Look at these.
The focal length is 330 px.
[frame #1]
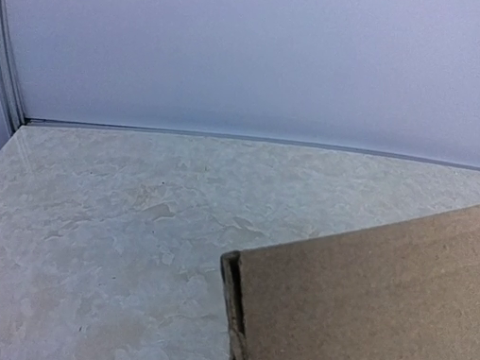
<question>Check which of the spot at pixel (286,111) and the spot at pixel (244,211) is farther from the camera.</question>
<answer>The spot at pixel (286,111)</answer>
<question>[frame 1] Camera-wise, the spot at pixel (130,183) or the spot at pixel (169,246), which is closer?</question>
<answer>The spot at pixel (169,246)</answer>
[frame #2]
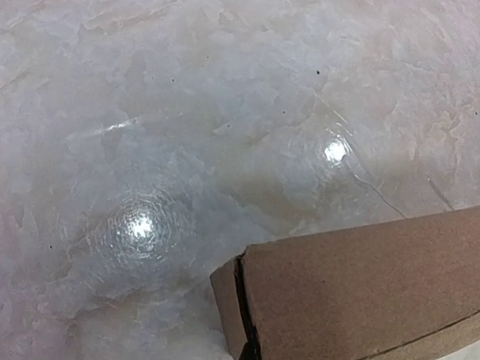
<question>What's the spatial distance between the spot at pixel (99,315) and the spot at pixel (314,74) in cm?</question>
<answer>21.6 cm</answer>
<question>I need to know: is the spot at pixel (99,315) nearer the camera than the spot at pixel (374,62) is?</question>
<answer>Yes</answer>
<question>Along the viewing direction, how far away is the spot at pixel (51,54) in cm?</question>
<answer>21.2 cm</answer>
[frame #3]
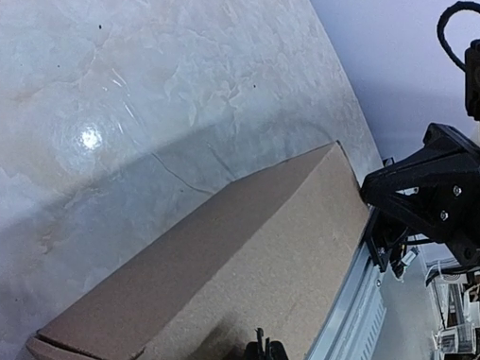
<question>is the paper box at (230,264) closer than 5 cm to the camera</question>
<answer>No</answer>
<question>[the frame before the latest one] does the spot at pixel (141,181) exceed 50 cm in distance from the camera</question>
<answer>No</answer>
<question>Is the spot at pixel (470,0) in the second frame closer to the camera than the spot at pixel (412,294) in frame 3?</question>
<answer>Yes</answer>
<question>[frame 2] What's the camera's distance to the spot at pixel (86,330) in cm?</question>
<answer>16.6 cm</answer>
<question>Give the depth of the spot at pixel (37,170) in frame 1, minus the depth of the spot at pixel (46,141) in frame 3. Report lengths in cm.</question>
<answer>32.1 cm</answer>
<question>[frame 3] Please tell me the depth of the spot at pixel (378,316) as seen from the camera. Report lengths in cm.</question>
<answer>39.6 cm</answer>
